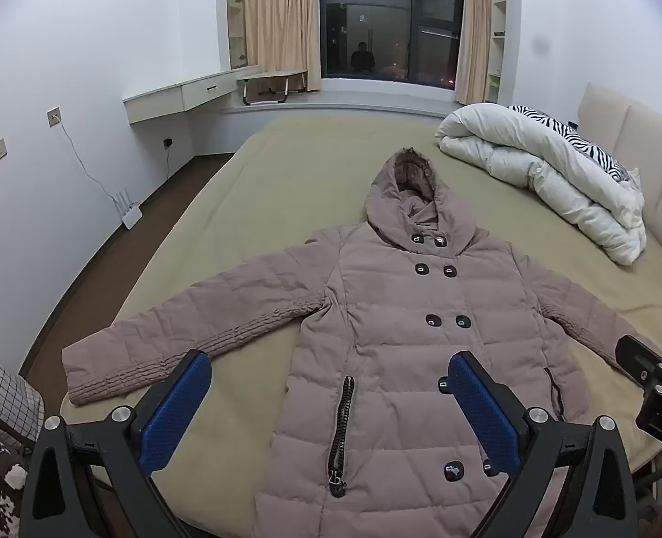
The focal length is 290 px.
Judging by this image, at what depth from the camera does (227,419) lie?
345 millimetres

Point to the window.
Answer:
(389, 23)

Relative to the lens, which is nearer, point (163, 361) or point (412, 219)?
point (163, 361)

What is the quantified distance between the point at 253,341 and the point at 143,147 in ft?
6.593

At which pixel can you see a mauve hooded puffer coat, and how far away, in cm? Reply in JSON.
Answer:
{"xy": [412, 344], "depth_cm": 42.1}

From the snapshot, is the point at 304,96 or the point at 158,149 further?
the point at 304,96

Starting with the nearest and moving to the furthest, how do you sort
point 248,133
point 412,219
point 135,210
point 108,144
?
point 412,219 < point 108,144 < point 135,210 < point 248,133

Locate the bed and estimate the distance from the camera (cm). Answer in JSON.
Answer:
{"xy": [254, 195], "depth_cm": 79.6}

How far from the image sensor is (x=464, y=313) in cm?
46.3

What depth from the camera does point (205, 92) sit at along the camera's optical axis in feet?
5.152

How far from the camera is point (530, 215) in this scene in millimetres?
771

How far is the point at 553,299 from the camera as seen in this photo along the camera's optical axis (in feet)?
1.570

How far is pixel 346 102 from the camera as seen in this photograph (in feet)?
7.025

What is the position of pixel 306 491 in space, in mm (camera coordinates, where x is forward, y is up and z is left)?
(266, -260, 28)

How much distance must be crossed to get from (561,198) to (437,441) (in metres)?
0.912

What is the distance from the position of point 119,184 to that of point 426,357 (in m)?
2.014

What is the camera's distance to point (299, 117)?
149.5cm

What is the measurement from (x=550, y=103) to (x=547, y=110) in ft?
0.268

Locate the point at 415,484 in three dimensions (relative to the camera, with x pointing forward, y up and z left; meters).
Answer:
(0.268, -0.259, -0.103)

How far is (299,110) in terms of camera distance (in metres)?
2.103
